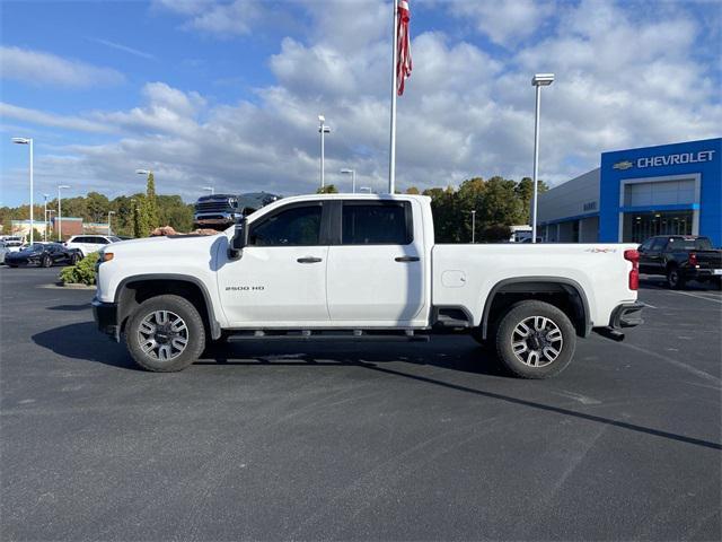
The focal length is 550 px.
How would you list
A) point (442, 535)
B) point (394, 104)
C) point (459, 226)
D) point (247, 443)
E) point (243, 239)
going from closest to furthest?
point (442, 535) < point (247, 443) < point (243, 239) < point (394, 104) < point (459, 226)

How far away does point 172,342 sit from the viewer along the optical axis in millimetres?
6355

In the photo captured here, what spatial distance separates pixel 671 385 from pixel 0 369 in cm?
779

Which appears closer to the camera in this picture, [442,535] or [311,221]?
[442,535]

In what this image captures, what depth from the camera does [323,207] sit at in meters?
6.39

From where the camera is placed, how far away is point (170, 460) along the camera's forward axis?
4016 millimetres

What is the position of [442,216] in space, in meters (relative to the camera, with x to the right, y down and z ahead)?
(11.82, -7.91, 79.25)

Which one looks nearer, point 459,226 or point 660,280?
point 660,280

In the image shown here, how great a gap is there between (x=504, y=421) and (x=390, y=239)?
241 cm

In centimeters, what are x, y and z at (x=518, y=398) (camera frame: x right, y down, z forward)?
(159, 128, 553)

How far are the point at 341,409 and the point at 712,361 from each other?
5.27 meters

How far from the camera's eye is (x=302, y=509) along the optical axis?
3.31 metres

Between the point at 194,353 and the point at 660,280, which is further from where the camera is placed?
the point at 660,280

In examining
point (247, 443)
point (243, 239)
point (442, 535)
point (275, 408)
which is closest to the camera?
point (442, 535)

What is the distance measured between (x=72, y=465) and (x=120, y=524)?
1.03m

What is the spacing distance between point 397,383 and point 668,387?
295 cm

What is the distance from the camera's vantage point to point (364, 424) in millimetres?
4773

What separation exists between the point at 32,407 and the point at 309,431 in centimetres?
276

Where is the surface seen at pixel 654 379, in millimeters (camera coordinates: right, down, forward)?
(3376, 1251, 6301)

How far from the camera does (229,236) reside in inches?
250

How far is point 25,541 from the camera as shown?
117 inches

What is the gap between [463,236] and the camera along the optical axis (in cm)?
7562

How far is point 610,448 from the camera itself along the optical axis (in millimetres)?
4258
